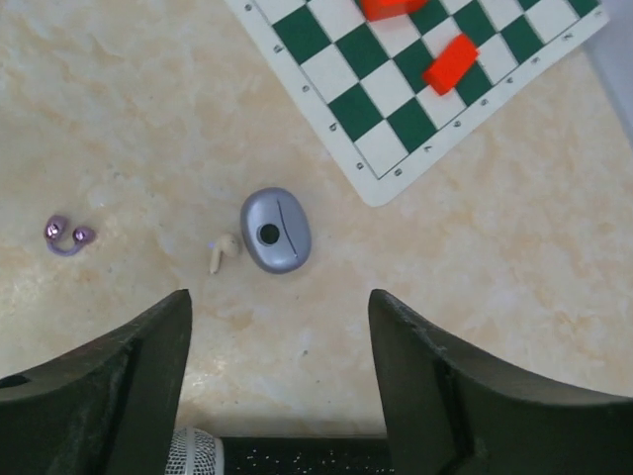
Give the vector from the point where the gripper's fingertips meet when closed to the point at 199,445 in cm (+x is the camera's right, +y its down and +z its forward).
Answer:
(-6.4, 11.4, 12.3)

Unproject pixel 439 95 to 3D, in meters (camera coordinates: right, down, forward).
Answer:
(0.107, -0.124, 0.379)

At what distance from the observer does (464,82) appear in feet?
1.278

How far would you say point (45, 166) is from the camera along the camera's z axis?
0.278m

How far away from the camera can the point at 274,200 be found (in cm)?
30.4

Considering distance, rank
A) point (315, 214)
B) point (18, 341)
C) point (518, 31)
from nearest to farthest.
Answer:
point (18, 341)
point (315, 214)
point (518, 31)

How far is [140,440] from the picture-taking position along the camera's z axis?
93 mm

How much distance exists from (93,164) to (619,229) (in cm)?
49.5

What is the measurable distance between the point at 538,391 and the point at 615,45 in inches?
20.15

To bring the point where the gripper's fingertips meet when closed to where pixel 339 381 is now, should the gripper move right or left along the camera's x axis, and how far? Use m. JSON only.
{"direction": "right", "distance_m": 0.031}

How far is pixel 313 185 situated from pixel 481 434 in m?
0.286

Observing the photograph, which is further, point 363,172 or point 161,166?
point 363,172

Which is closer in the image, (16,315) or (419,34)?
(16,315)

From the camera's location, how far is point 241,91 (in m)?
0.324

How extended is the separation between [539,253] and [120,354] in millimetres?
415

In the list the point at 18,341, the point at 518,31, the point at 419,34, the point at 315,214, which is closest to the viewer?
the point at 18,341

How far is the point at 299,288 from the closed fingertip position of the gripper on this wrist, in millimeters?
188

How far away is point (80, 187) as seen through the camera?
0.934 feet

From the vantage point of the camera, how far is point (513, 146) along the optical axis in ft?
1.341

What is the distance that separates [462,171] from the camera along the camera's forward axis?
389 millimetres

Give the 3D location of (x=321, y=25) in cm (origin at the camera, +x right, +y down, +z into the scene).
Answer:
(0.4, -17.1, 34.5)

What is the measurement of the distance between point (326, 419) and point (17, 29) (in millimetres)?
359

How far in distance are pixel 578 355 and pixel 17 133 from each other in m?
0.517

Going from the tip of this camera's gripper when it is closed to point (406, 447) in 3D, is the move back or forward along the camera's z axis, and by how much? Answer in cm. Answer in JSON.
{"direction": "back", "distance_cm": 4.4}

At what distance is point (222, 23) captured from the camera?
1.049 ft

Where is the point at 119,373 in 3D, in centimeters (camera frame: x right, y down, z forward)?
(-3.9, 2.7, 8.1)
